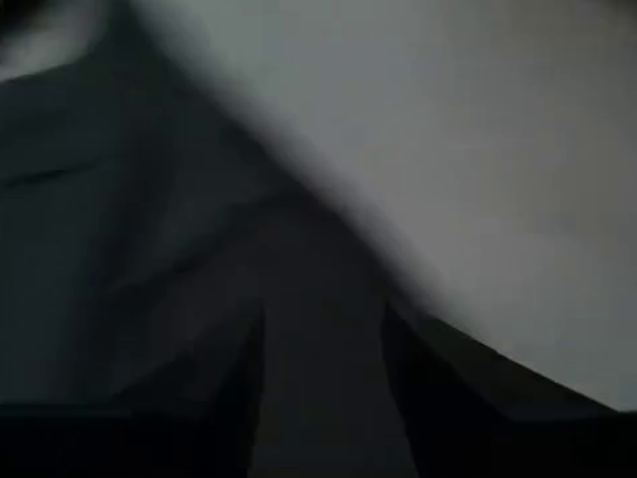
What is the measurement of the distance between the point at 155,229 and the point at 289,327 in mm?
132

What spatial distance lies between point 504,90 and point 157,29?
299 mm

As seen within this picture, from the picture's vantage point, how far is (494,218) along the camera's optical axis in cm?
23.9

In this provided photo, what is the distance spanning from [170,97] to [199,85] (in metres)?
0.029

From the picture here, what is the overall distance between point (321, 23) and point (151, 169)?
170 millimetres

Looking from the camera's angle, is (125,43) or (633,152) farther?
(125,43)

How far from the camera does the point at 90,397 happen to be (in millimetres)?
281

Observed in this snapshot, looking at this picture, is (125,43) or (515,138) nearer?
(515,138)

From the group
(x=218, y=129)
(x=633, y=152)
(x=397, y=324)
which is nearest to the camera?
(x=397, y=324)

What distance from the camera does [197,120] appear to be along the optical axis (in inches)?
12.89

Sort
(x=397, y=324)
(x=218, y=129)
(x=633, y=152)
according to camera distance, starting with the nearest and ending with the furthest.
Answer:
1. (x=397, y=324)
2. (x=633, y=152)
3. (x=218, y=129)

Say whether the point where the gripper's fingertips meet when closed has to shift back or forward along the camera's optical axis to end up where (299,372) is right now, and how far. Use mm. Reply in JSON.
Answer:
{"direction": "forward", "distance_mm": 139}

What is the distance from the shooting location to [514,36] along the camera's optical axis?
26.6 cm

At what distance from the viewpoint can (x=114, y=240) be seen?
31.9 centimetres

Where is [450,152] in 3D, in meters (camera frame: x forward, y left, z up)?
(0.258, -0.076, 0.051)

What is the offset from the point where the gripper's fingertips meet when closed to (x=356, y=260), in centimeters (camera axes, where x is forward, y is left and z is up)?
(14.7, -2.1, 0.6)

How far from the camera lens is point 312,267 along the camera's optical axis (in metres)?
0.264

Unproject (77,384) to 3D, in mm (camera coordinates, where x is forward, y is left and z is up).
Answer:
(288, 171, -103)

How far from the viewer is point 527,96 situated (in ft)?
0.829

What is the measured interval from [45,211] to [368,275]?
0.285 m

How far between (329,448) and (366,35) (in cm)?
26.5

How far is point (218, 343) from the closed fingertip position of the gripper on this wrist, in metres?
0.038

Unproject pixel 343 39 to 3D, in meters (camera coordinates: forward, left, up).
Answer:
(0.306, -0.017, 0.141)

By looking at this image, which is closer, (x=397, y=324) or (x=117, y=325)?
(x=397, y=324)

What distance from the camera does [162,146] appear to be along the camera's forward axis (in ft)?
1.096

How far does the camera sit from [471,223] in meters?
0.242

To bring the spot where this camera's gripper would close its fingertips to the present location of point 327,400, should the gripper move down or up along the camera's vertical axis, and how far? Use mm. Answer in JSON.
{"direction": "down", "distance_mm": 71}
